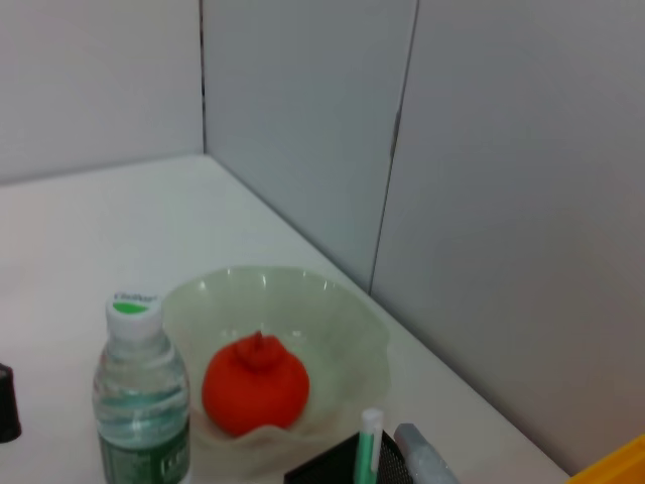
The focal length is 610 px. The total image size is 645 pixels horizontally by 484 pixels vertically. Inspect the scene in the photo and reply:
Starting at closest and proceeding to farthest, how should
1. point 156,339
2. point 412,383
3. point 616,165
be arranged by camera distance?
point 156,339 < point 616,165 < point 412,383

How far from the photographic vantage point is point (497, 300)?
1.758ft

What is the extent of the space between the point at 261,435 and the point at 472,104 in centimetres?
30.7

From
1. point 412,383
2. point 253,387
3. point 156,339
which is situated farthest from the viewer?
point 412,383

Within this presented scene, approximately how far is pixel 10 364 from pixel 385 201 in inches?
14.95

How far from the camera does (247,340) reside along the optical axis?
49.4 centimetres

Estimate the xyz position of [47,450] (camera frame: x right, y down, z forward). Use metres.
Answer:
(-0.216, 0.159, 0.474)

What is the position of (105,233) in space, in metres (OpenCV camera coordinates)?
(-0.267, -0.012, 0.733)

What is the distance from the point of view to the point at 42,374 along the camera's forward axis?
538mm

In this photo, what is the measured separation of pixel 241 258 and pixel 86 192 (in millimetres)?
249

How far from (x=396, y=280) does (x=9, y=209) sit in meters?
0.481

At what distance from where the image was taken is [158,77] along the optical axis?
2.785 feet

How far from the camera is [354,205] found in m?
0.673

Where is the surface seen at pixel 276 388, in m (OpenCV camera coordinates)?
(-0.042, 0.116, 0.486)

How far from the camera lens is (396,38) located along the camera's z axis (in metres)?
0.552

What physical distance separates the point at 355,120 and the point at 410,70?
9.9cm

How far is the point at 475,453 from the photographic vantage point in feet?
1.688

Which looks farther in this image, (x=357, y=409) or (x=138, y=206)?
(x=138, y=206)

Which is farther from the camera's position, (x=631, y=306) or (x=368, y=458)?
(x=631, y=306)

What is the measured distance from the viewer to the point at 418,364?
59.6 centimetres

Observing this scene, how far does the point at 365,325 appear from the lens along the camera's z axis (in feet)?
1.865

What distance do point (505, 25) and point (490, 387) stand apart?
0.317 m
